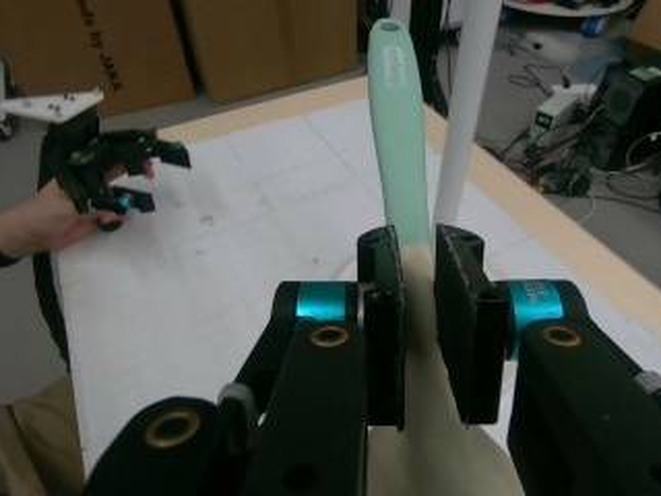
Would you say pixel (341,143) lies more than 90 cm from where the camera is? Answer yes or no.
No.
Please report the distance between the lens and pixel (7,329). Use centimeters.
128.1 cm.
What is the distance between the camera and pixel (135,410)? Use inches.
16.2 in.
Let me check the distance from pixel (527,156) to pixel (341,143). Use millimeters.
1253 mm.
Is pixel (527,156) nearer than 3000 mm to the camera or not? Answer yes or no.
Yes.
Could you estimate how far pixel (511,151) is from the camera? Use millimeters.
1721 mm.
